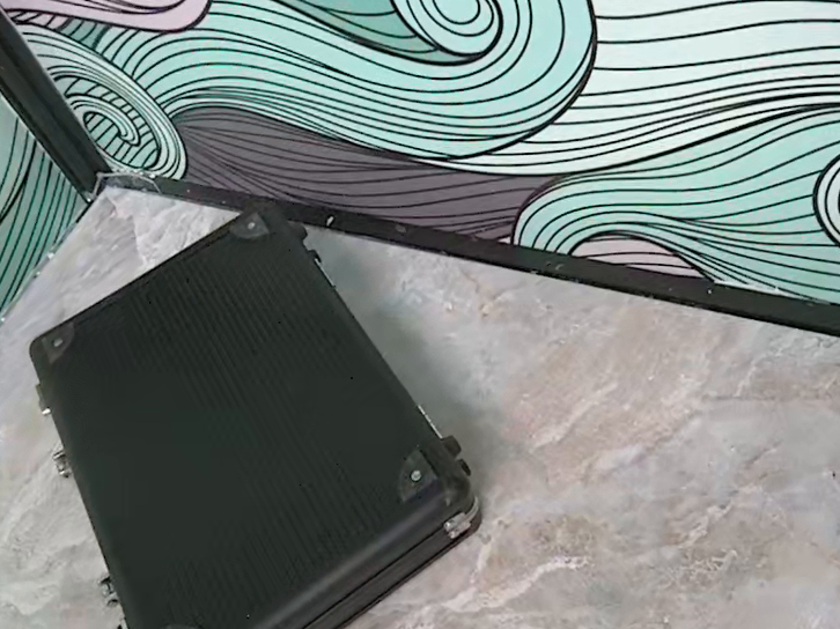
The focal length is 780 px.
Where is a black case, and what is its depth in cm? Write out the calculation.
Pixel: (272, 481)
Edges: (100, 546), (375, 348)
Span in the image = √((375 − 100)² + (546 − 348)²) = 339 px
Real span ≈ 20.6 cm
Distance = focal length × real span ÷ span in the image = 780 × 20.6 ÷ 339 = 47.4 cm
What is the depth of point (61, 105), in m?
0.735
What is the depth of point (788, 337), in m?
0.555
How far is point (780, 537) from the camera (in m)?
0.484
